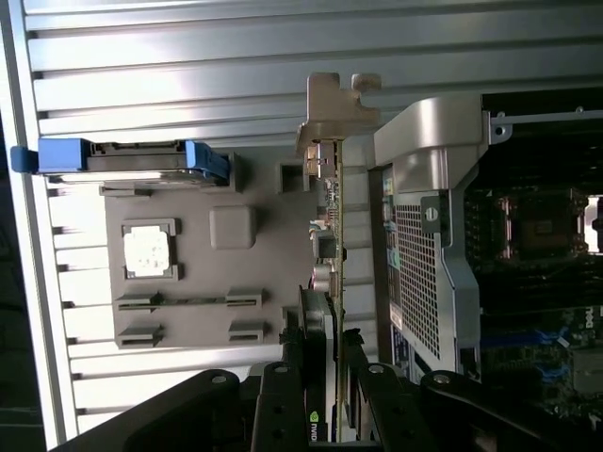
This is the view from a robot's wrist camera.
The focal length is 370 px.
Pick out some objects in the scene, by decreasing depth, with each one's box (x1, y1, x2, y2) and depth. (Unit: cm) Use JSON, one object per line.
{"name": "gray foam tray", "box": [106, 148, 318, 347], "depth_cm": 39.3}
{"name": "silver computer processor", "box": [123, 226, 171, 278], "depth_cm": 37.1}

